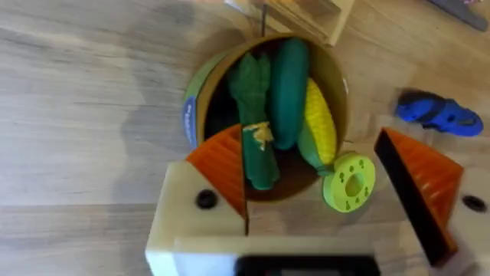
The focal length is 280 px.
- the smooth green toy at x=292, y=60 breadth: 2.8 cm
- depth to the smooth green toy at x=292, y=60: 20.4 cm
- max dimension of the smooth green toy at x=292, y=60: 8.9 cm
